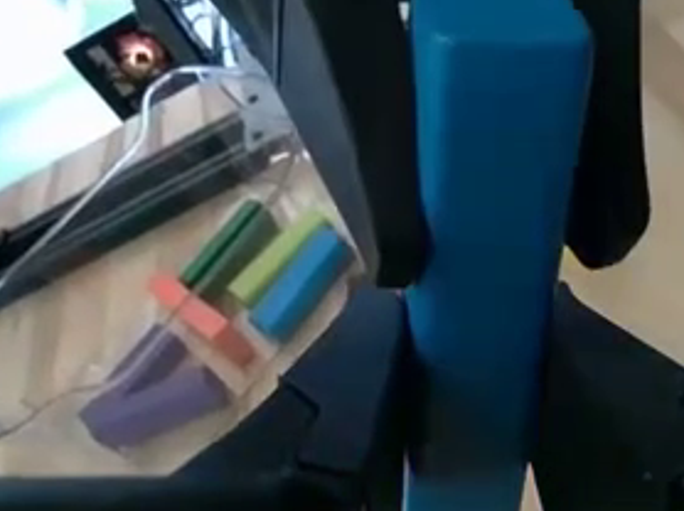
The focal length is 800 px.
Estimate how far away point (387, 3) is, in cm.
8.5
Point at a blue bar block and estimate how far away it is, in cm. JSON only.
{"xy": [500, 28], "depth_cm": 6.9}
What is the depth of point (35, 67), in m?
3.500
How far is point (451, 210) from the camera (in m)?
0.077
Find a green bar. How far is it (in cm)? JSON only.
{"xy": [254, 278], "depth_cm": 50.5}
